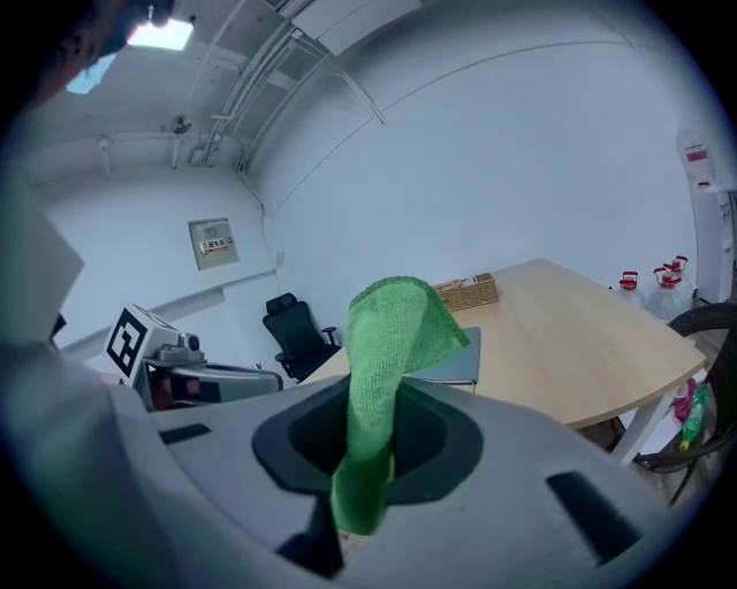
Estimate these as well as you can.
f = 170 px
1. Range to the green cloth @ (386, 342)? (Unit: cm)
about 9.1 cm
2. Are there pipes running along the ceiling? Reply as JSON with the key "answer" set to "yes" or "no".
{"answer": "yes"}
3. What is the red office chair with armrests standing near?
The office chair is black, not red; it's near the wall.
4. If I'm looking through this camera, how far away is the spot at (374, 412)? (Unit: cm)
about 8.1 cm
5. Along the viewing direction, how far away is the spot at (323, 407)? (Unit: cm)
about 6.8 cm
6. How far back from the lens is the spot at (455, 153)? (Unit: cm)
about 86.6 cm
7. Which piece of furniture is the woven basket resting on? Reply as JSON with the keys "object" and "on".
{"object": "woven basket", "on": "table"}
